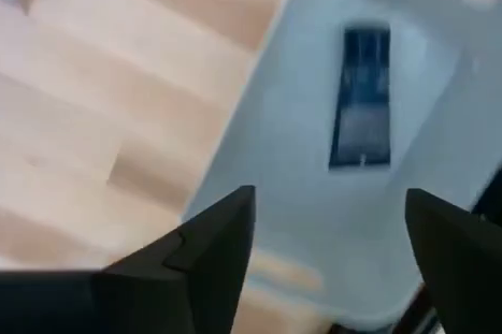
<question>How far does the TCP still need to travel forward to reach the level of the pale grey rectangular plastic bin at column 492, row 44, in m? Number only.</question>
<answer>0.113</answer>
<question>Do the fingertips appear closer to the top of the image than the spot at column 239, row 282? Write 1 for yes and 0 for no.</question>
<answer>1</answer>
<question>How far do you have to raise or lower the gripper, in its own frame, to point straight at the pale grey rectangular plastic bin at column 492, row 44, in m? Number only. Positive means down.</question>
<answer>-0.039</answer>
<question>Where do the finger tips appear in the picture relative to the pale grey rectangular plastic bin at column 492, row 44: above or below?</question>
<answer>below</answer>
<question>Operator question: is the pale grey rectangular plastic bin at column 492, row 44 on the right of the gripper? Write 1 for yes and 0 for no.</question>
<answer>1</answer>
